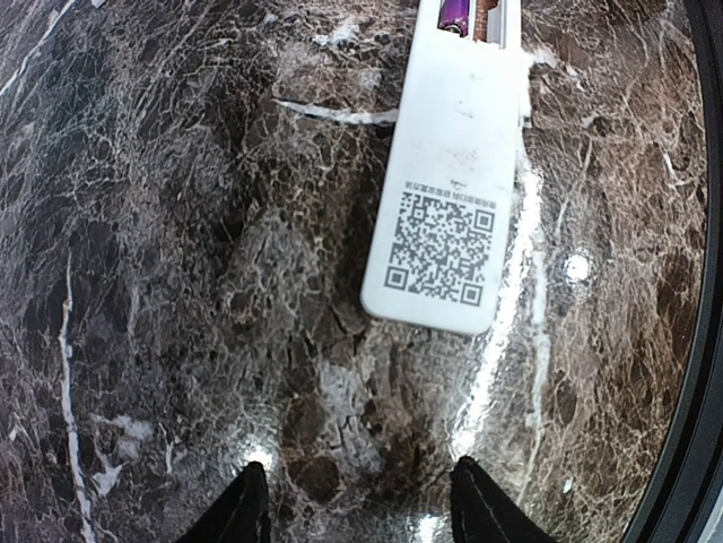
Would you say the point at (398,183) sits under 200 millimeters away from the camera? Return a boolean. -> True
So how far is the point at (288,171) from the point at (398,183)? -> 41 millimeters.
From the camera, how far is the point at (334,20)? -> 127 millimeters.
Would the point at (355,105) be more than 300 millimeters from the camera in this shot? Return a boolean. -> False
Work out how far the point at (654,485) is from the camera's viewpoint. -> 106 millimeters.
